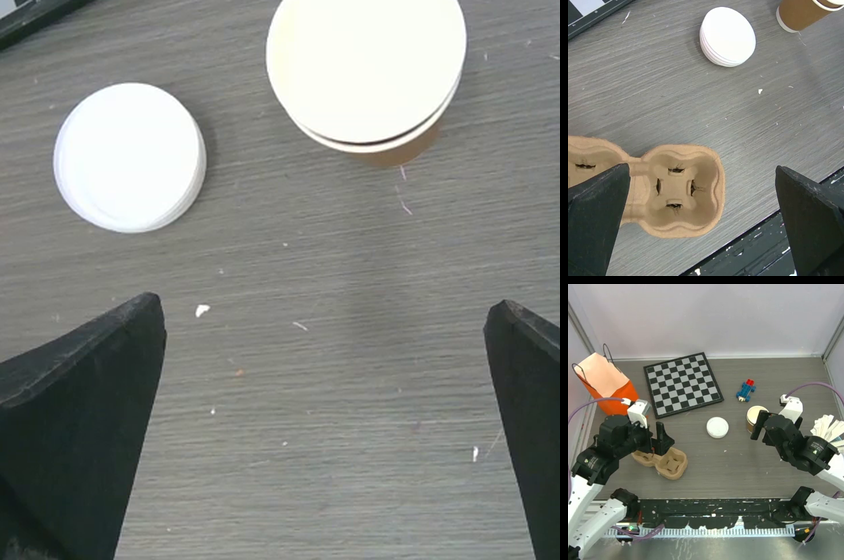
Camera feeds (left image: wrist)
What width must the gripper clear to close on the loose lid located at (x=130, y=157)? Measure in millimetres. Approx. 98 mm
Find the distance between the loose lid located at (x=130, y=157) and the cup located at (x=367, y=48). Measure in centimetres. Approx. 18.2 cm
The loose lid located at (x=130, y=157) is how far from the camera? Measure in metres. Approx. 0.364 m
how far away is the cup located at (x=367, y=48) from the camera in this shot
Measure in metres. Approx. 0.255 m
